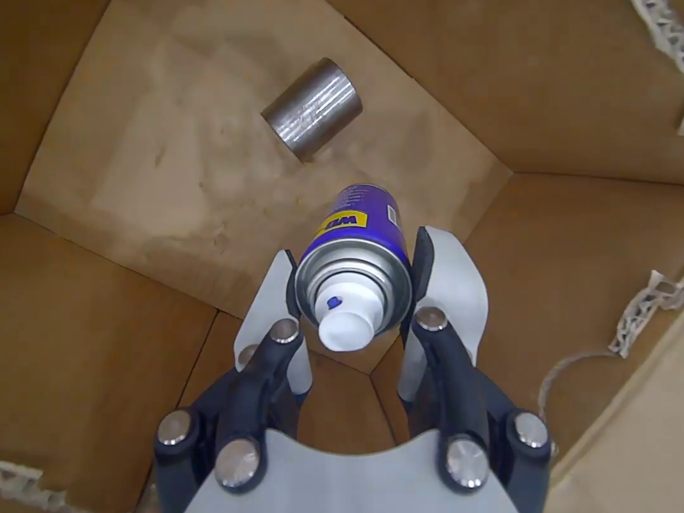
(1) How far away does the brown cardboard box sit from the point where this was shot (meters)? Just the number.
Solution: 0.125
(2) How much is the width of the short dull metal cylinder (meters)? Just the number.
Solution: 0.055
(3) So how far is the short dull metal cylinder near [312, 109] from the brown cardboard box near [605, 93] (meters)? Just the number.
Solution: 0.147
